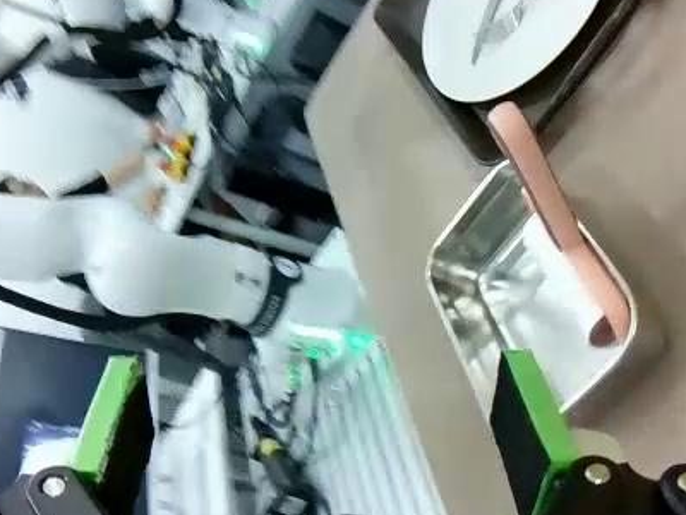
**Camera distance of the spot at pixel (330, 119)?
[A] 1836 millimeters
[B] 850 millimeters**
B

**Camera distance of the spot at pixel (43, 249)?
[A] 1466 millimeters
[B] 740 millimeters
[C] 189 millimeters
[D] 374 millimeters**
B

**Camera distance of the spot at pixel (258, 452)?
[A] 324 millimeters
[B] 689 millimeters
[C] 1006 millimeters
[D] 473 millimeters**
C

**Camera distance of the spot at pixel (657, 248)?
[A] 152 millimeters
[B] 238 millimeters
[C] 372 millimeters
[D] 97 millimeters**
C

